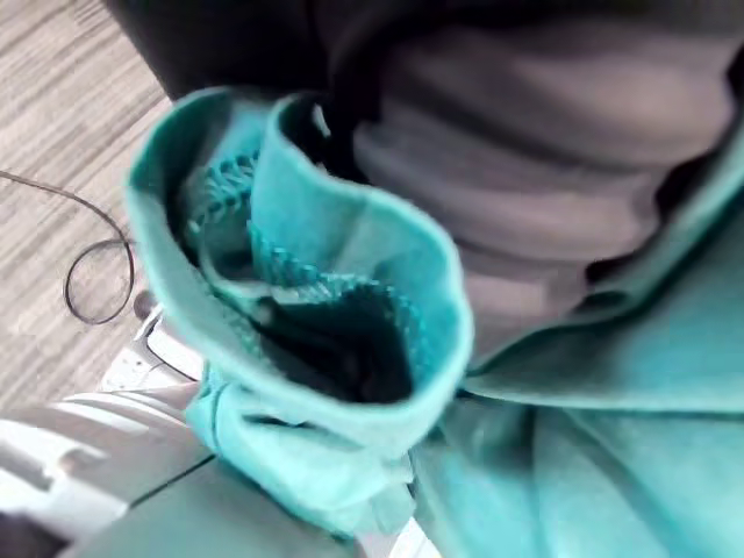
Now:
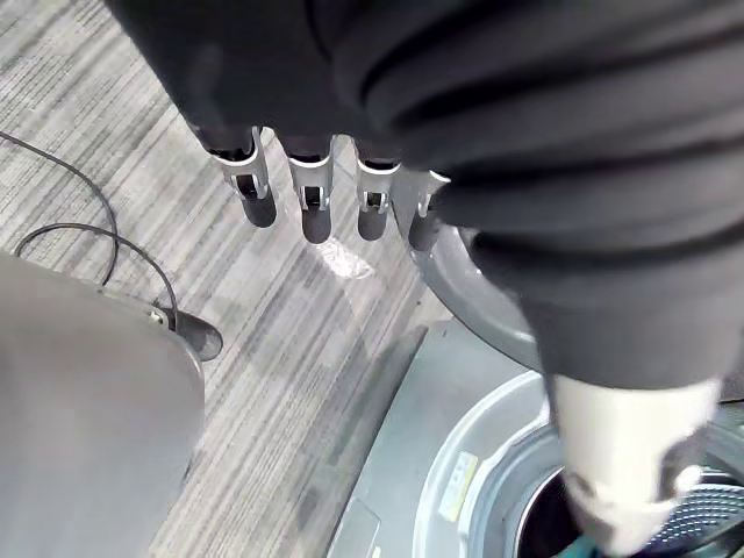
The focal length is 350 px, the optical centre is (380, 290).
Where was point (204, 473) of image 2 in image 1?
hidden
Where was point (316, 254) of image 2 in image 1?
hidden
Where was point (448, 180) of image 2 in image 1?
on the gripper
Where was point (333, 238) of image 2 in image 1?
hidden
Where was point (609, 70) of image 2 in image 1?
on the gripper
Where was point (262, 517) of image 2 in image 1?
hidden
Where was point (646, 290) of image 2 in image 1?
moved
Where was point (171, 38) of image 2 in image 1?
on the gripper
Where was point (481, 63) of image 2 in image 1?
on the gripper
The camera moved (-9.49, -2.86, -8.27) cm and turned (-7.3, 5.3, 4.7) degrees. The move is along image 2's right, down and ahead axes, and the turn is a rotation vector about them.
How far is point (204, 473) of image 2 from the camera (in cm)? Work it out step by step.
Same point in image 1: hidden, so can't triangulate
Depth ≈ 55.7 cm
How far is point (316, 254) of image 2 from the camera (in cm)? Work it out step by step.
Same point in image 1: hidden, so can't triangulate
Depth ≈ 65.0 cm
